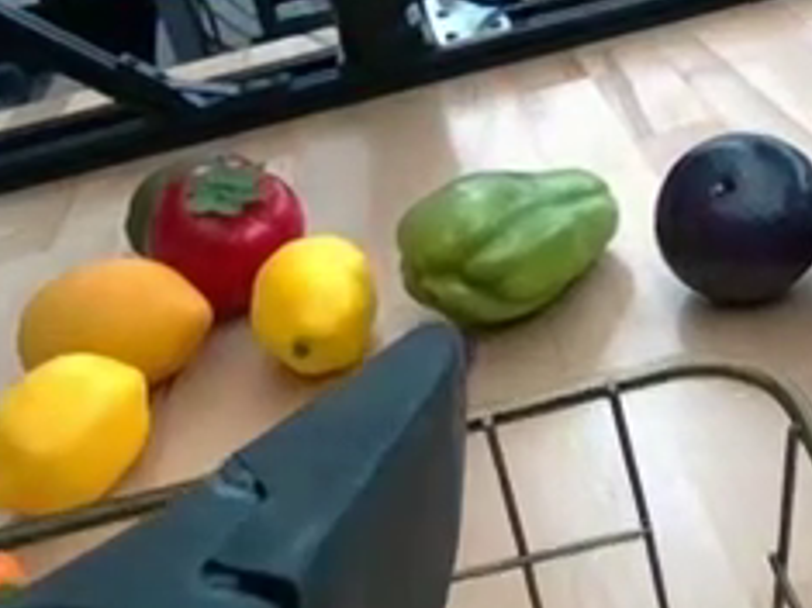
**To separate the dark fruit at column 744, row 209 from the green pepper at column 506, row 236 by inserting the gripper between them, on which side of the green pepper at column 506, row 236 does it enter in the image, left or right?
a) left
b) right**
b)

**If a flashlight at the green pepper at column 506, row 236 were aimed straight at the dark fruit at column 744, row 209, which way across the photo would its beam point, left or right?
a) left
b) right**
b)

